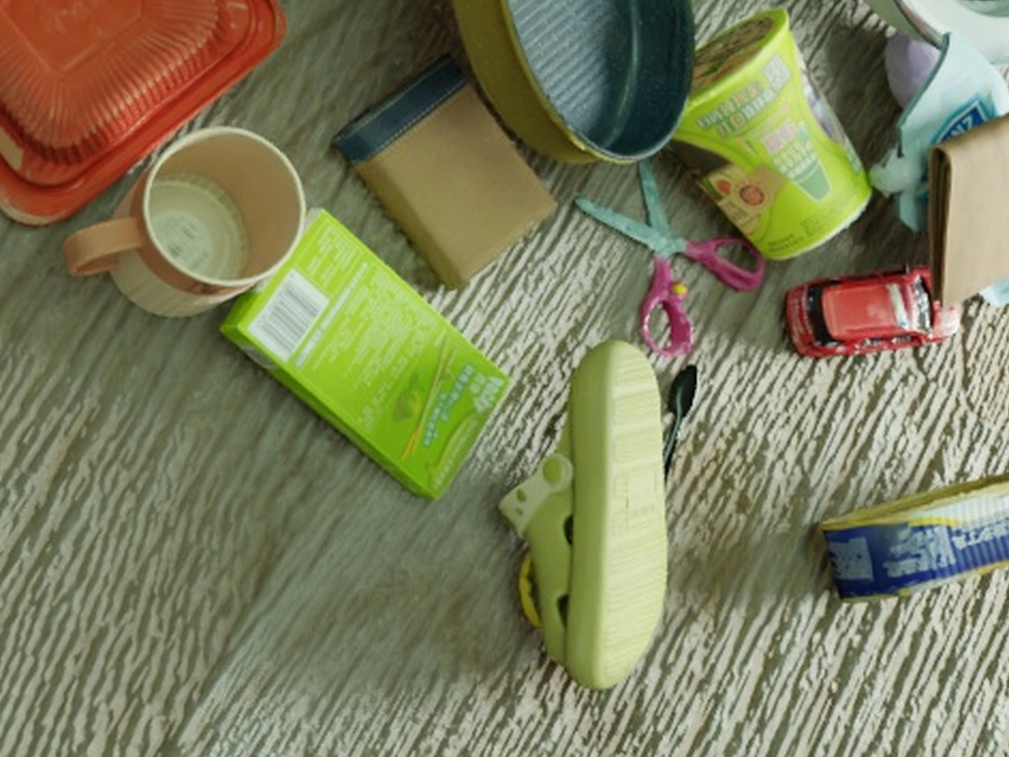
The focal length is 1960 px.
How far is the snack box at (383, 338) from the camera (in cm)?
107.6
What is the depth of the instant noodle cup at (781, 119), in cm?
118.3
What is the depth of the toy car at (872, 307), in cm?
121.7
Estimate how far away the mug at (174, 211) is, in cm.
102.2
